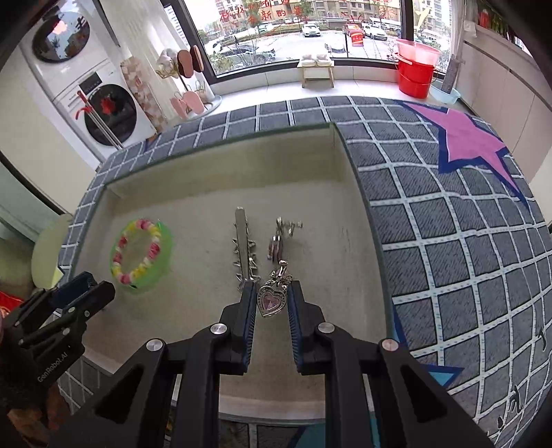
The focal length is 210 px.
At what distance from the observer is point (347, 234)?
148 mm

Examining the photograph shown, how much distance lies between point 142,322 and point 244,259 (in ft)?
0.356

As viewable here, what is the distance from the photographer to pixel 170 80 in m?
1.250

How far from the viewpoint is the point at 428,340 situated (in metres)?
0.099

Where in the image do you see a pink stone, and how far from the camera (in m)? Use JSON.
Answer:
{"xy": [273, 302], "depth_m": 0.129}

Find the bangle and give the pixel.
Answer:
(166, 248)

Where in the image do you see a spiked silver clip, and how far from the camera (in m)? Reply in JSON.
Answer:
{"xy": [245, 248], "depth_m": 0.152}

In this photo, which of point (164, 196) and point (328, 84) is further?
point (328, 84)

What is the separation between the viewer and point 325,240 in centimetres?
15.0

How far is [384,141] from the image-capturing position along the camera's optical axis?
0.187m

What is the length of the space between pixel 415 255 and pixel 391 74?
1.943m

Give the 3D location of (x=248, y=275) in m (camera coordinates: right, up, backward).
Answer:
(-0.015, -0.028, -0.144)

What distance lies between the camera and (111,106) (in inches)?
38.65

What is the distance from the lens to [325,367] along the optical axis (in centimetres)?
6.2

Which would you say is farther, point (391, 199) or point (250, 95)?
point (250, 95)

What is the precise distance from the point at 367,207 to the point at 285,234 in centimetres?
6.4

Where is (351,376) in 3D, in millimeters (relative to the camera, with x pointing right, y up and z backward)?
(24, -41, -49)

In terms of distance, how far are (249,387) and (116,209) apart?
0.871ft

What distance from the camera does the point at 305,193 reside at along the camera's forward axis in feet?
0.566

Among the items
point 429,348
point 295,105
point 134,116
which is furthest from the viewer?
point 134,116
